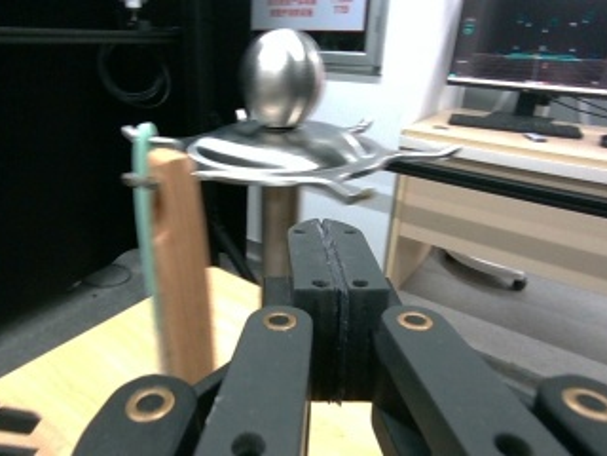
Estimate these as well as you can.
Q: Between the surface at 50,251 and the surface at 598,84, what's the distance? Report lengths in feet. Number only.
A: 6.5
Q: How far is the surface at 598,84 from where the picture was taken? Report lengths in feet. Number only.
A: 4.7
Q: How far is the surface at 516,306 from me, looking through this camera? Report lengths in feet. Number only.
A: 5.7
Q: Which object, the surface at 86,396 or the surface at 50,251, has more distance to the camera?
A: surface at 50,251
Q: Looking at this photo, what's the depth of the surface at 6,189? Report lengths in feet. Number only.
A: 4.1
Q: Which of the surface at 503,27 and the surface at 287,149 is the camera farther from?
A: surface at 503,27
